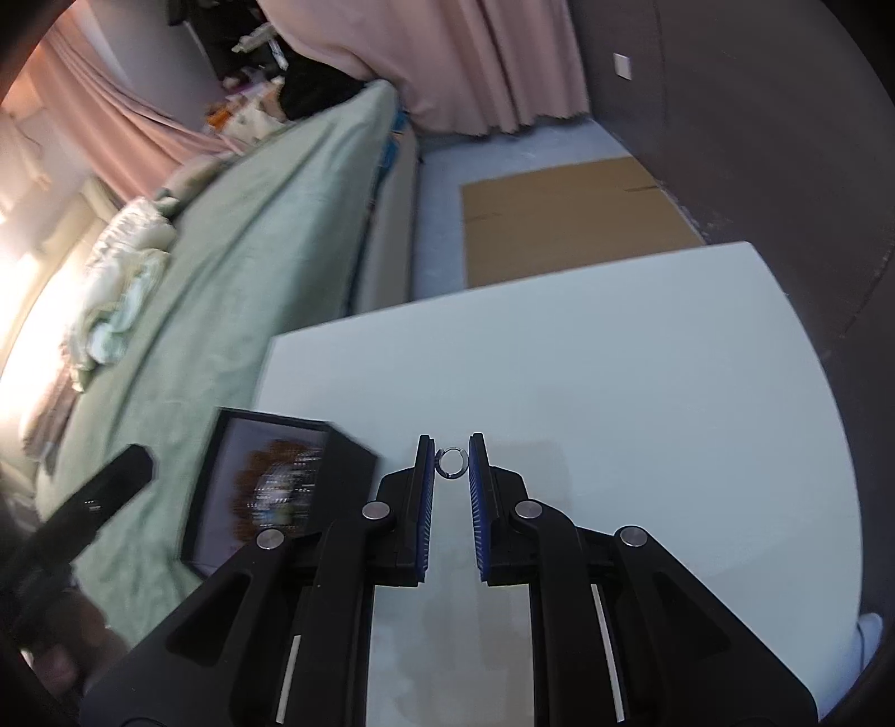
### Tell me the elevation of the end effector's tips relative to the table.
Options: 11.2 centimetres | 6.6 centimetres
6.6 centimetres

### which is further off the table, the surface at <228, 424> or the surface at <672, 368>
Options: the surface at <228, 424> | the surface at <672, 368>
the surface at <228, 424>

